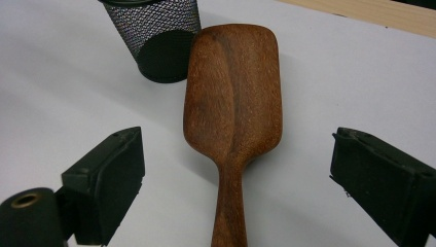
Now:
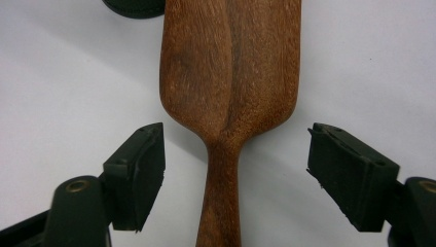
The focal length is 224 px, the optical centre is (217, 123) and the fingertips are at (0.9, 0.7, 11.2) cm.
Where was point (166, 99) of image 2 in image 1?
[188, 134]
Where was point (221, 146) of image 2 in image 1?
[229, 165]
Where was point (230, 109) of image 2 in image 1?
[234, 138]
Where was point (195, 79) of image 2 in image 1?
[209, 119]
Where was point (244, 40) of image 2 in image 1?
[241, 92]
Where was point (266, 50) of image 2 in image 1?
[257, 98]
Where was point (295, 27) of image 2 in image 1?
[276, 83]
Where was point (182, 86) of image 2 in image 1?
[200, 124]
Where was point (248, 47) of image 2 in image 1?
[244, 97]
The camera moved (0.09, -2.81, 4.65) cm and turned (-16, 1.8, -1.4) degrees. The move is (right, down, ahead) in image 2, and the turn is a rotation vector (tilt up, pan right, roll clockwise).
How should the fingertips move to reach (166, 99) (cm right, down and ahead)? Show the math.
In image 1: (188, 134)
Lens distortion: small
Without the rotation = (188, 134) rotated by (16, -1.8, 1.4) degrees = (180, 70)
Disparity in y = 70 - 99 = -29 px
Pixels from centre = 70 - 123 = -53 px
Depth = (focal length · move down - pixels from centre · move ahead) / disparity = (224 · (-2.81) - (-53) · 4.65) / (-29) = (-629.44 - (-246.45)) / (-29) = -382.99 / (-29) = 13.2 cm
Right of the camera = (x - centre x) · depth / focal length = (166 - 217) · 13.2 / 224 = -3.0 cm
Down from the camera = (y - centre y) · depth / focal length = (99 - 123) · 13.2 / 224 = -1.4 cm
Offset = (right, down, depth) - fingertips = (-3.0, -1.4, 13.2) - (0.9, 0.7, 11.2) = (-3.9, -2.1, 2.0) cm
Between the fingers? no
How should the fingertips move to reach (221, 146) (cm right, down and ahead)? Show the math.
In image 1: (229, 165)
Lens distortion: small
Without the rotation = (229, 165) rotated by (16, -1.8, 1.4) degrees = (222, 102)
Disparity in y = 102 - 146 = -44 px
Pixels from centre = 102 - 123 = -21 px
Depth = (focal length · move down - pixels from centre · move ahead) / disparity = (224 · (-2.81) - (-21) · 4.65) / (-44) = (-629.44 - (-97.65)) / (-44) = -531.79 / (-44) = 12.1 cm
Right of the camera = (x - centre x) · depth / focal length = (221 - 217) · 12.1 / 224 = 0.2 cm
Down from the camera = (y - centre y) · depth / focal length = (146 - 123) · 12.1 / 224 = 1.2 cm
Offset = (right, down, depth) - fingertips = (0.2, 1.2, 12.1) - (0.9, 0.7, 11.2) = (-0.7, 0.5, 0.9) cm
Between the fingers? maybe
